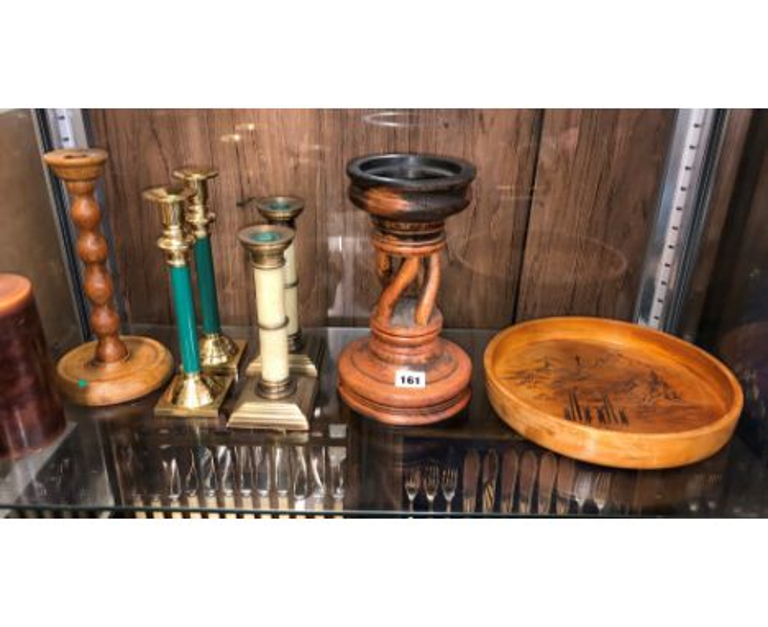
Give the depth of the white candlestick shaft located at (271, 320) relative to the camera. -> approximately 103.2 cm
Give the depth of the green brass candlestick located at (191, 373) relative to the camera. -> approximately 108.4 cm
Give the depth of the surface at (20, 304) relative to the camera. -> approximately 97.2 cm
